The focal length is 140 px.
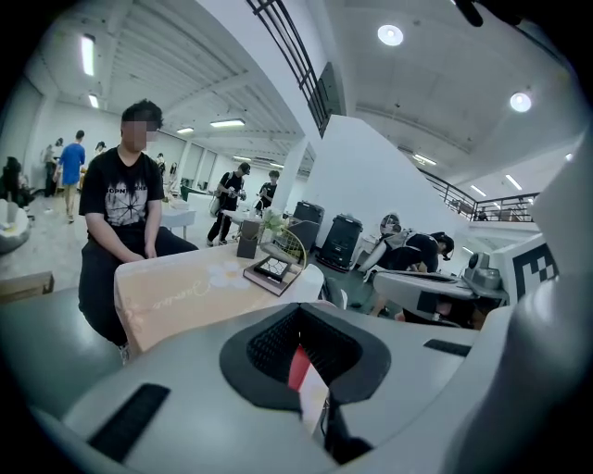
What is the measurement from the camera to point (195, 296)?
0.305 m

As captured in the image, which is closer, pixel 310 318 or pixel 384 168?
pixel 310 318

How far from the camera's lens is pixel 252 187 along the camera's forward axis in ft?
17.342

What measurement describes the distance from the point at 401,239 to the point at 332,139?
3.083 metres

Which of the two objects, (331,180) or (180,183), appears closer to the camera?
(331,180)

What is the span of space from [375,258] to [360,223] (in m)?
1.159

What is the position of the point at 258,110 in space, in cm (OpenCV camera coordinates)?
(-81.0, -259.7, 226.2)

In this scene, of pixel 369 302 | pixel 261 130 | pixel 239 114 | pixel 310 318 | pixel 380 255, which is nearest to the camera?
pixel 310 318

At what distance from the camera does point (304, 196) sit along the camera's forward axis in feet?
10.927

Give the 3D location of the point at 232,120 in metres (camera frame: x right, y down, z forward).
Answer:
(-1.394, -2.435, 2.295)

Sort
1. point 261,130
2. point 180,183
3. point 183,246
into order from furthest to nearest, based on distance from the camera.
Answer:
point 180,183 > point 261,130 > point 183,246

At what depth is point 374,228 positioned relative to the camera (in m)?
3.019

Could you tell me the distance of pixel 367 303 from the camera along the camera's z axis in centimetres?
174.0

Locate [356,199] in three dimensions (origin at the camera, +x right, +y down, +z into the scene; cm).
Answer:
(134.4, -83.8, 303.7)

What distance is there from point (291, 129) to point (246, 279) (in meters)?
3.581

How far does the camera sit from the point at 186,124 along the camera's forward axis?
9.743 ft

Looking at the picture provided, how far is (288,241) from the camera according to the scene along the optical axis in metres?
1.690

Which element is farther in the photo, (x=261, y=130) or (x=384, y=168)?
(x=261, y=130)

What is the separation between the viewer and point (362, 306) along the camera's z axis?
1.642 m

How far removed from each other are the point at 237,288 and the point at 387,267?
1569 mm

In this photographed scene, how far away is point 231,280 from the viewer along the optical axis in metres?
0.426

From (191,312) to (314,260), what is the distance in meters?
2.562

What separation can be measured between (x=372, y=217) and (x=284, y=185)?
210.8cm
